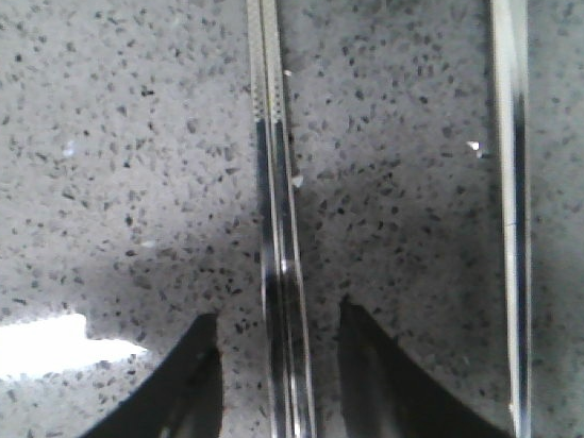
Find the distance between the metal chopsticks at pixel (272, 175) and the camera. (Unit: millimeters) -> 133 millimeters
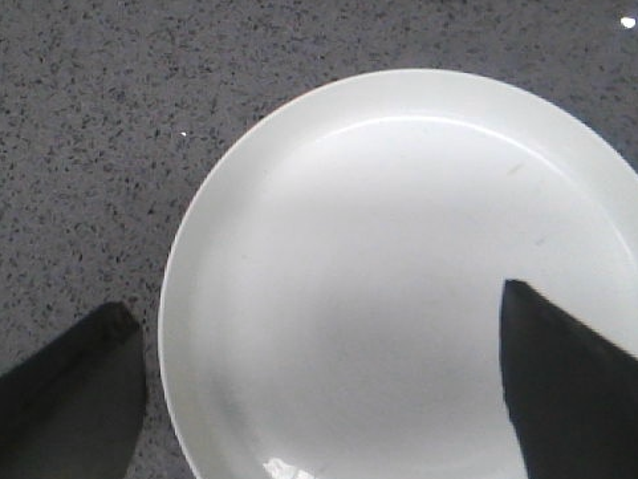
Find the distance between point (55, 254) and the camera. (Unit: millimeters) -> 263 millimeters
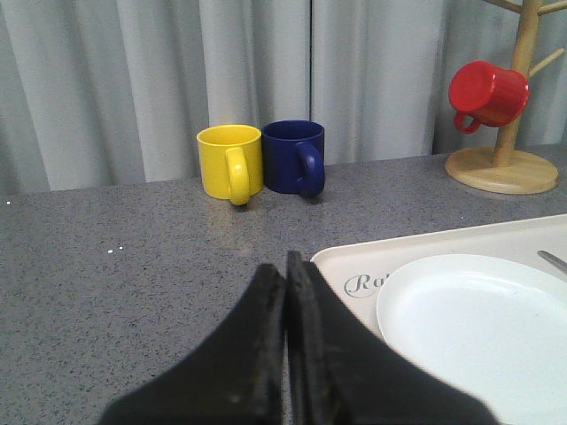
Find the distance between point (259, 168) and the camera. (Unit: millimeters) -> 601 millimeters
